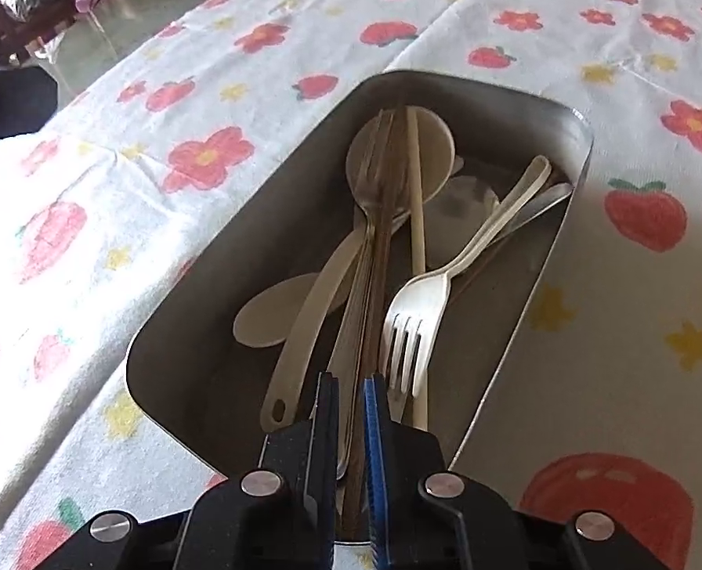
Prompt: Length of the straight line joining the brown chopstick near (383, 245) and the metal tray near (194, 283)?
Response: about 8.2 cm

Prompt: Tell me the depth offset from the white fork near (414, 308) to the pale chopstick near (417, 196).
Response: about 3.7 cm

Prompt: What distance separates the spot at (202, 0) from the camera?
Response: about 54.3 cm

